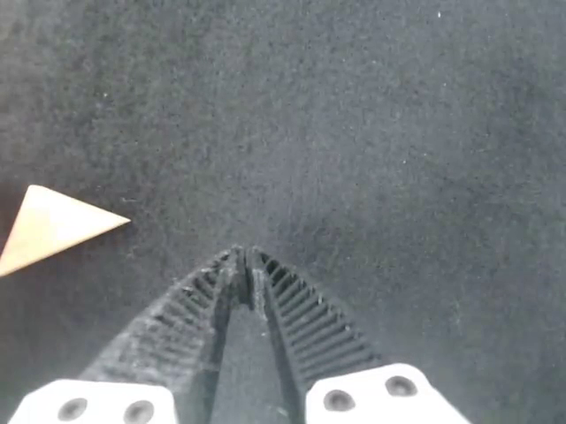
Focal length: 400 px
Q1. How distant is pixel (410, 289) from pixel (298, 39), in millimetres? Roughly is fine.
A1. around 111 millimeters

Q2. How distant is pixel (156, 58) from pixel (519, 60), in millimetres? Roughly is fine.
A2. around 150 millimeters

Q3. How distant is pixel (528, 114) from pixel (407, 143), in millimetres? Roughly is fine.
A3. around 53 millimeters

